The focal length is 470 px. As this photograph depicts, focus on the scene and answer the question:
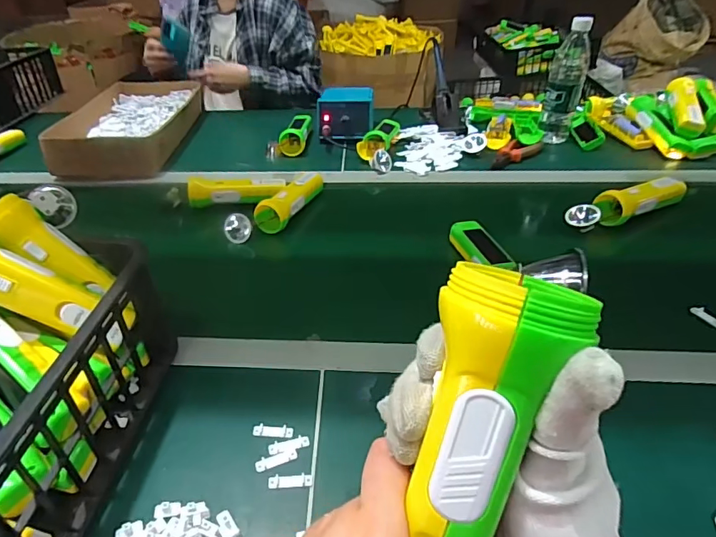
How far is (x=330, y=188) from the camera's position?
2.763 feet

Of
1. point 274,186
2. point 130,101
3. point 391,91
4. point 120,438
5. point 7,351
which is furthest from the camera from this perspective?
point 391,91

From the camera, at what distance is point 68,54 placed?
2105mm

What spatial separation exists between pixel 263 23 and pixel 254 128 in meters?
0.303

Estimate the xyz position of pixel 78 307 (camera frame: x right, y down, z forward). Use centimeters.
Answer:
(-25.3, 3.5, 40.3)

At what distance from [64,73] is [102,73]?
173mm

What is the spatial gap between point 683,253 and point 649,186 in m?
0.125

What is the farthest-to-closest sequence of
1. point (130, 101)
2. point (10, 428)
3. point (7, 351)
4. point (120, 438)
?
point (130, 101), point (120, 438), point (7, 351), point (10, 428)

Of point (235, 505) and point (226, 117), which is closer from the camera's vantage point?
point (235, 505)

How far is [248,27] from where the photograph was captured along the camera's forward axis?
1.205m

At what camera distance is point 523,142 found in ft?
3.141

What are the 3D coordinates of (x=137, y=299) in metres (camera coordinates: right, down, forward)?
(-0.212, 0.030, 0.432)

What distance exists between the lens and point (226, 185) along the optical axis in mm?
773

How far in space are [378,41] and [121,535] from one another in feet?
6.696

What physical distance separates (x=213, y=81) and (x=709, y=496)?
1274mm

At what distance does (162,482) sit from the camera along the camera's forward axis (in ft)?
1.290

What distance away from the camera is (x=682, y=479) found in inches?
16.10

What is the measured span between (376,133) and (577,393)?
81.3cm

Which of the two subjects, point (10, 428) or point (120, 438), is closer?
point (10, 428)

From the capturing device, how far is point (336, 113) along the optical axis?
97.4 centimetres

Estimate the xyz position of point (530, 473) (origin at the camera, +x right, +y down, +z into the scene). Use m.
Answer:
(0.059, 0.071, 0.170)

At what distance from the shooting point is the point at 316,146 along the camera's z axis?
0.985 metres

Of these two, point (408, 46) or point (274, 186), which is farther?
point (408, 46)
